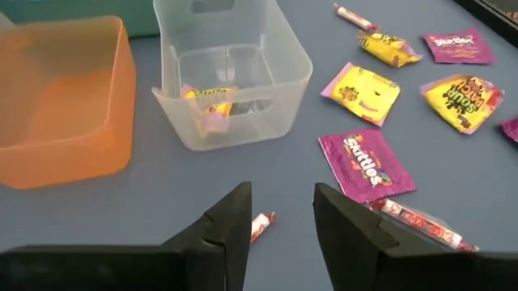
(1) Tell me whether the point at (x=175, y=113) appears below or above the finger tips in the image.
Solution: above
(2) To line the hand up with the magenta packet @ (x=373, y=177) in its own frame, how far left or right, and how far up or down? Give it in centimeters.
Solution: 9.9 cm right; 6.2 cm down
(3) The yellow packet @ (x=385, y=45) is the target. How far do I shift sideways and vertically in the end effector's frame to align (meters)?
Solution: 0.158 m right; 0.060 m up
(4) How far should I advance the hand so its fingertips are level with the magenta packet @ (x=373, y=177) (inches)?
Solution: approximately 5.3 in
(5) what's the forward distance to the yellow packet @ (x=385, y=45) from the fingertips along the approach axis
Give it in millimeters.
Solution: approximately 283 mm
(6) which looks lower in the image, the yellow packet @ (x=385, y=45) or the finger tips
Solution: the finger tips
